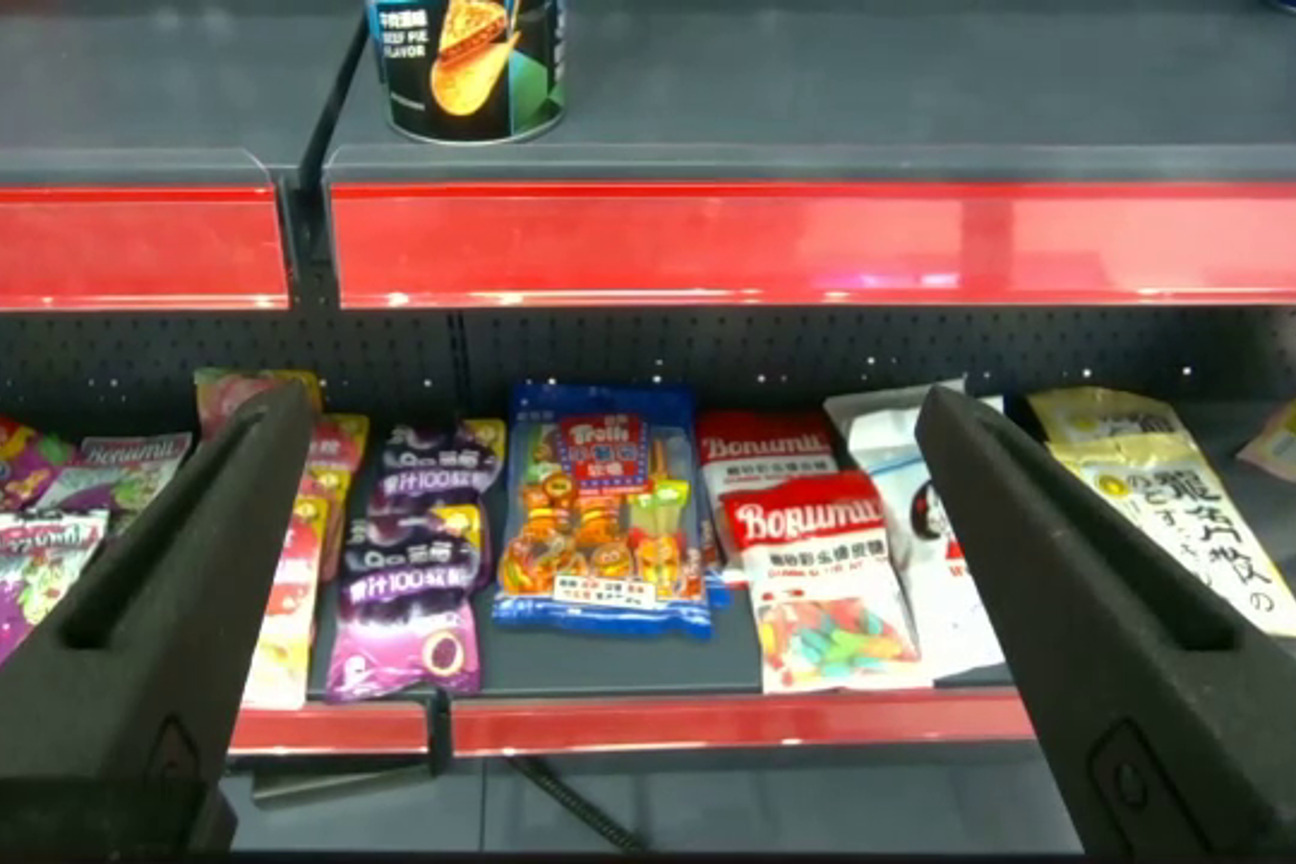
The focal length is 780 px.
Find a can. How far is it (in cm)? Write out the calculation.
Pixel: (469, 51)
Edges: (380, 72), (562, 72)
Size in pixels = 562 − 380 = 182 px
Actual size ≈ 6.1 cm
Depth = focal length × actual size ÷ size in pixels = 780 × 6.1 ÷ 182 = 26.1 cm
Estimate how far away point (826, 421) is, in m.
0.696
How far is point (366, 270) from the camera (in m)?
0.257
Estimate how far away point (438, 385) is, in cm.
70.8
